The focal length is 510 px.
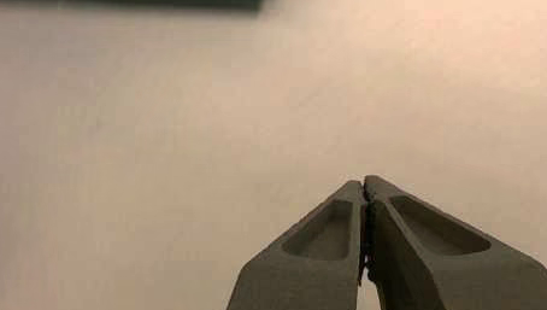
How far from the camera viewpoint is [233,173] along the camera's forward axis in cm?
35.3

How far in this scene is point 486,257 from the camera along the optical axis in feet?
0.279

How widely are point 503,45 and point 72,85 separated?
0.294 meters

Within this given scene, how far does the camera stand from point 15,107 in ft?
1.199

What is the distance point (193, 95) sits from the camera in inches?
13.87

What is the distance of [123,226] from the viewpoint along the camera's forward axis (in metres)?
0.363

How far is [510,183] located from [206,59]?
0.728 ft

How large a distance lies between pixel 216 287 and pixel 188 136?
10.2cm

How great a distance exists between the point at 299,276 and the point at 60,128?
31.9 cm

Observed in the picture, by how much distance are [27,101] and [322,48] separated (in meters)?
0.202

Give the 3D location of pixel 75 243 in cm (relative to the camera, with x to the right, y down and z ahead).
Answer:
(-13.0, 5.7, 36.6)

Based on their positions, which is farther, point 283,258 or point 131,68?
point 131,68

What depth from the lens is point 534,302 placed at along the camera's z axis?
0.237ft

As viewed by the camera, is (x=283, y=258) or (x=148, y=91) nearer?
(x=283, y=258)

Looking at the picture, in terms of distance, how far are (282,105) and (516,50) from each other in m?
0.164

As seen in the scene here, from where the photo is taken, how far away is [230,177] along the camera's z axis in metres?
0.353

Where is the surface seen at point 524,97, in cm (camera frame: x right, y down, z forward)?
(17.1, -3.9, 33.0)

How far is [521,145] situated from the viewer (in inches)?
13.08

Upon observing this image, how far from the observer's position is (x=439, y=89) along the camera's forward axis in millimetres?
335

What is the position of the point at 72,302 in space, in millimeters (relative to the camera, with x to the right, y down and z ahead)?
(-131, 96, 369)
